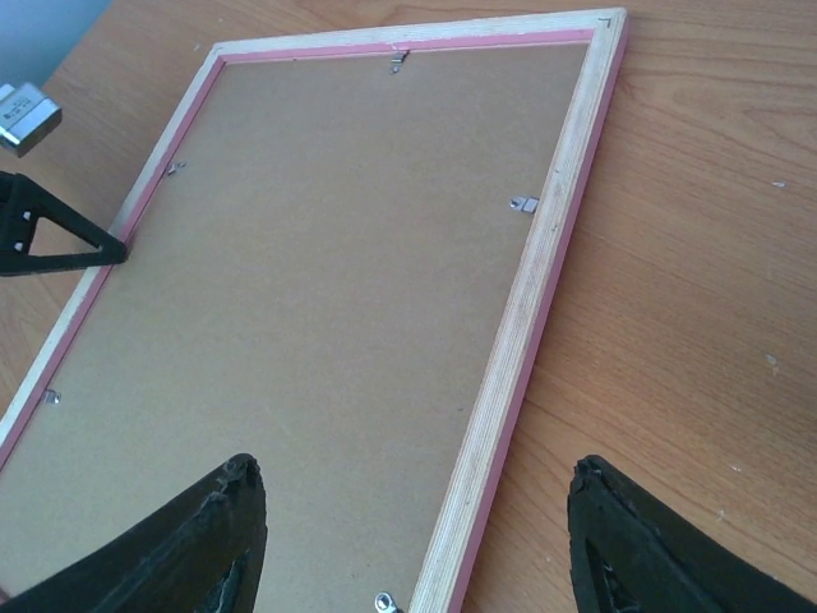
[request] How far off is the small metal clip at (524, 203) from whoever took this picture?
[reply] It's about 27.2 centimeters away.
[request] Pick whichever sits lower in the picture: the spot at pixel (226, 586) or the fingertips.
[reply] The spot at pixel (226, 586) is lower in the picture.
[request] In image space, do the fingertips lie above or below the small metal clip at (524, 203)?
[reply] The fingertips appear below the small metal clip at (524, 203) in the picture.
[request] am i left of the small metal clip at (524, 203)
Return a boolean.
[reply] True
